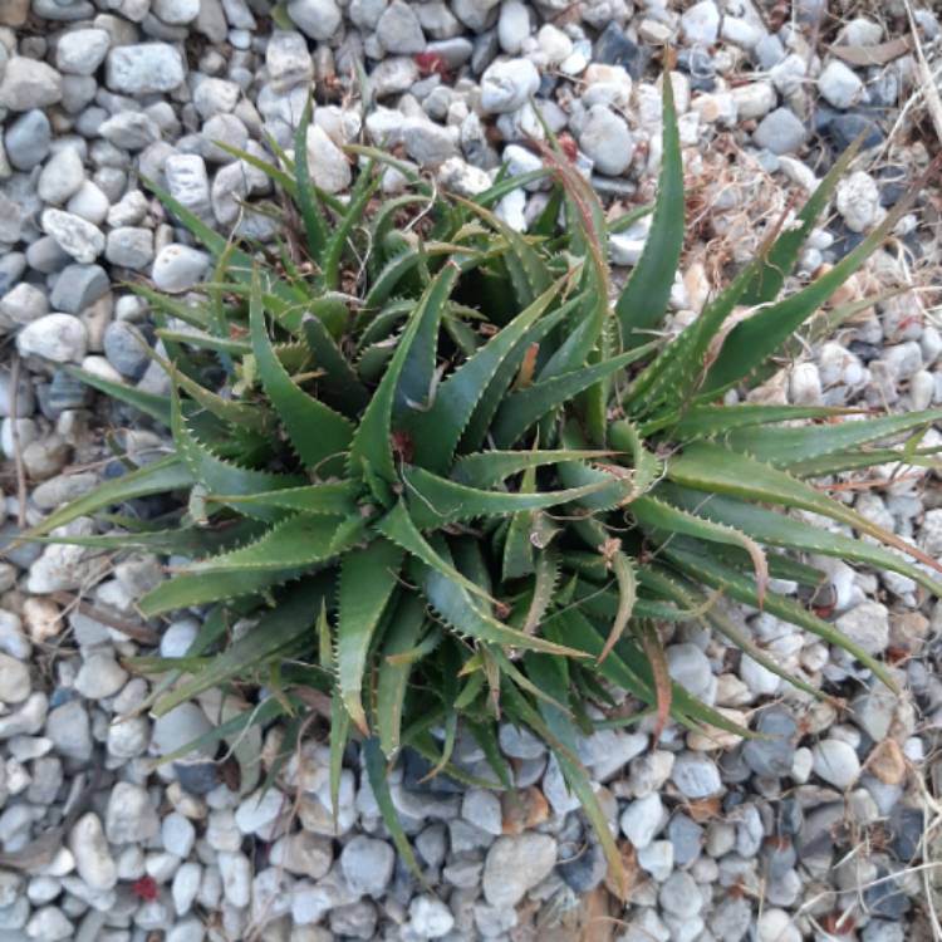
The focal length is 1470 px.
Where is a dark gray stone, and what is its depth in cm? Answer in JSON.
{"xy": [773, 746], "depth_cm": 74.9}
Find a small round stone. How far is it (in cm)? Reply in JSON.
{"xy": [516, 867], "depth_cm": 72.1}
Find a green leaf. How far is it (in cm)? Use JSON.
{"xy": [658, 241], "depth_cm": 65.1}
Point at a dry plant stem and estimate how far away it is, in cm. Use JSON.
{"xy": [18, 443], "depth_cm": 71.6}
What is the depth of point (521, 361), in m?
0.621
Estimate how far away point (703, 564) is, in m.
0.649
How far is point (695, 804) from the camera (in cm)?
75.5
